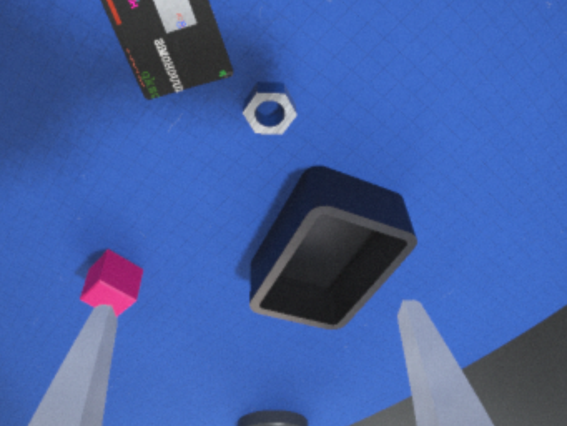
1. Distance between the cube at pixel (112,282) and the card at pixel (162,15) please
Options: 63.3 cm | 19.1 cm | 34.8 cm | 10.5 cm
19.1 cm
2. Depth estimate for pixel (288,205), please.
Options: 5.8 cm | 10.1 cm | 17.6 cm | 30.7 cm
30.7 cm
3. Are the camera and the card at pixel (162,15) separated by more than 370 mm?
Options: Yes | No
No
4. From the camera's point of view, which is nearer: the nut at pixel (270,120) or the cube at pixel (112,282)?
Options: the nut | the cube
the nut
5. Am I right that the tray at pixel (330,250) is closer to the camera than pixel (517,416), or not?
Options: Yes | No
Yes
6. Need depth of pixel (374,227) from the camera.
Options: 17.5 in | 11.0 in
11.0 in
